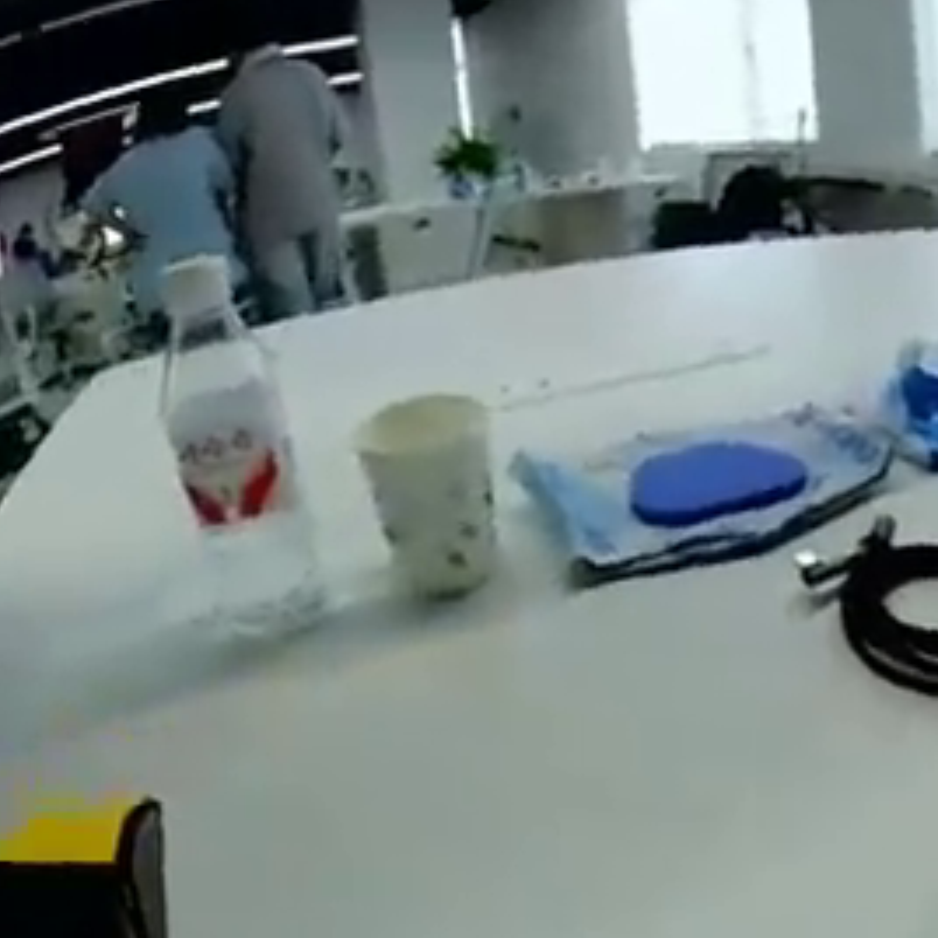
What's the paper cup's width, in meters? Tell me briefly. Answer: Something like 0.053 metres.
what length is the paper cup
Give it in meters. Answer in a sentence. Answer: It's about 0.102 metres long.
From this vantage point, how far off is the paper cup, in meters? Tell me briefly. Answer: Approximately 0.319 metres.
